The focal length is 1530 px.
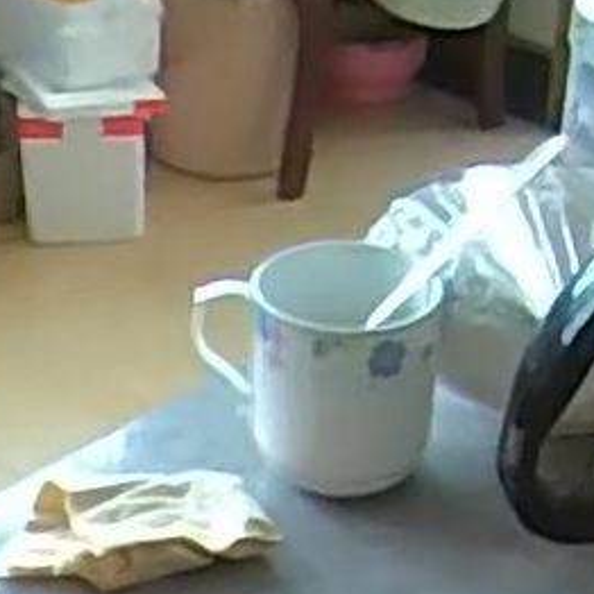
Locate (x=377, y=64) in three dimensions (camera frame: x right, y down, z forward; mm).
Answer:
(130, -374, 2485)

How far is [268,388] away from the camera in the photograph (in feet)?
2.116

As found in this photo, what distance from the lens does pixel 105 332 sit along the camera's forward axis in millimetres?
1961

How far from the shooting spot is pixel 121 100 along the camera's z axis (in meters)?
2.007

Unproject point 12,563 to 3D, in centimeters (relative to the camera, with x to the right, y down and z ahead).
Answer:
(-11.3, 10.6, 61.1)

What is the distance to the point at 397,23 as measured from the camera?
233.2cm

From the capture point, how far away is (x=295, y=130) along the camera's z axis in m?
2.603

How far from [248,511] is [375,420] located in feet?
0.211

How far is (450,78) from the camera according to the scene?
2583mm

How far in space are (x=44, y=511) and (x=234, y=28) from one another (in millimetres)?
1615

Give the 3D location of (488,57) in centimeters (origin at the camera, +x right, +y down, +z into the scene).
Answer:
(31.8, -39.6, 255.1)

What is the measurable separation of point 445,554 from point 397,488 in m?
0.052

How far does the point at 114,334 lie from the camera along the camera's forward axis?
1.960 meters

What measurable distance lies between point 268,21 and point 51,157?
1.220 ft

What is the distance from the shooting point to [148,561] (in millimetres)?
595

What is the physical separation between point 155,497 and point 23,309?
1.396m

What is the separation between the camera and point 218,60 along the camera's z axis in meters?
2.212

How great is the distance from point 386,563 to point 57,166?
1529 millimetres
